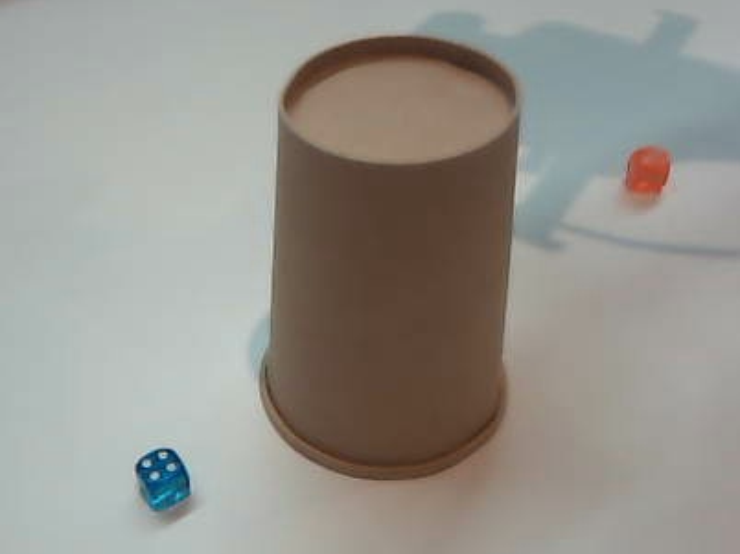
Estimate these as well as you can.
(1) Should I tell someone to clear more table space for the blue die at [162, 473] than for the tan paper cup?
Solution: no
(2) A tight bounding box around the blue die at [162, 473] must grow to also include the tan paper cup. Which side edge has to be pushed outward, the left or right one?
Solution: right
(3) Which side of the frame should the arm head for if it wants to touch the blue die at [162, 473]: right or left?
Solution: left
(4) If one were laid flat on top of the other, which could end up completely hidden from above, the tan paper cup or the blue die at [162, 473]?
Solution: the blue die
